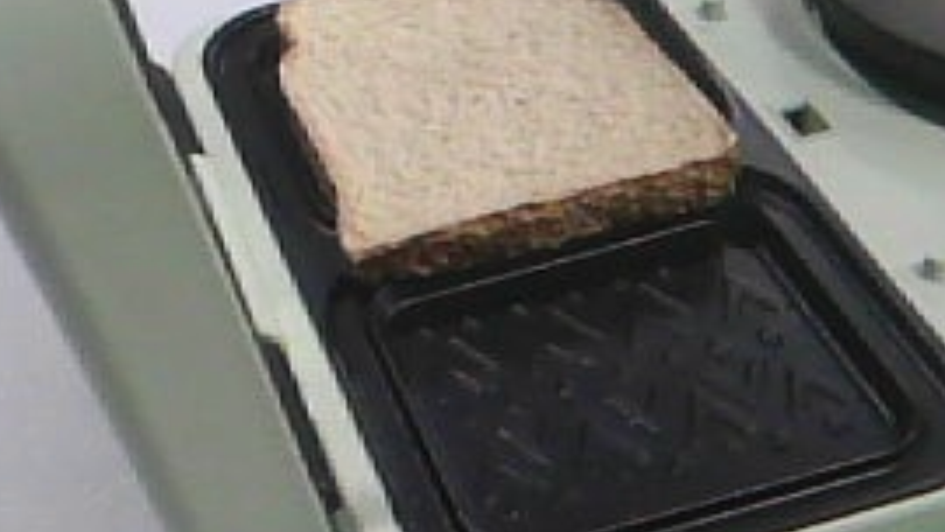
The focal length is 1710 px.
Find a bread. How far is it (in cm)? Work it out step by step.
Position in the image: (484, 106)
Opposite edges: (307, 142), (664, 53)
Size in pixels = sqrt((664 - 307)^2 + (142 - 53)^2) = 368 px
True size ≈ 10.3 cm
Distance from the camera = focal length * true size / size in pixels = 1710 * 10.3 / 368 = 47.9 cm
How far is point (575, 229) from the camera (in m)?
0.45
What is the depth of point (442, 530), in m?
0.39
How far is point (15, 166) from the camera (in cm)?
26.5
